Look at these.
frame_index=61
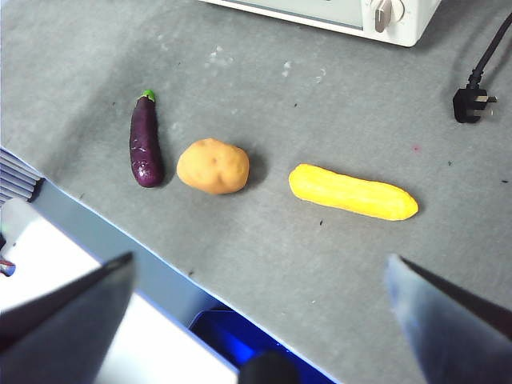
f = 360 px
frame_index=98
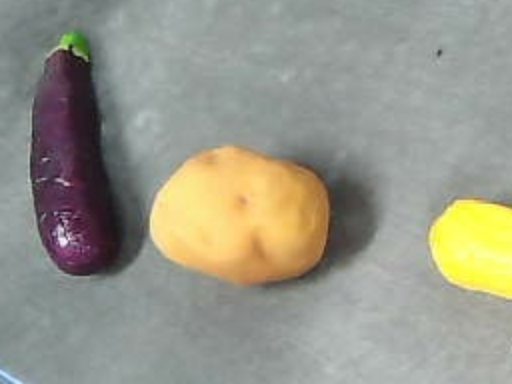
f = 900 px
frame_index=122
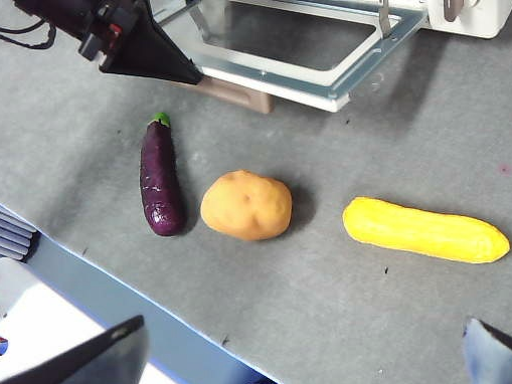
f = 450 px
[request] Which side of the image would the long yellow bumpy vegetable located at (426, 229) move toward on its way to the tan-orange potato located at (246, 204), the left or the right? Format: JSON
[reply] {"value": "left"}
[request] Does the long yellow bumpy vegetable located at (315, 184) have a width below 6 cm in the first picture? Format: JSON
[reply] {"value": true}
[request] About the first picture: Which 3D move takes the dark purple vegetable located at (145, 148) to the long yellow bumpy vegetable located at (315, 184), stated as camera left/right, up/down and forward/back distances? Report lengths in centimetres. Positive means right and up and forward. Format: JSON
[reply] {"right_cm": 20.9, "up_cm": -4.9, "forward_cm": -9.2}
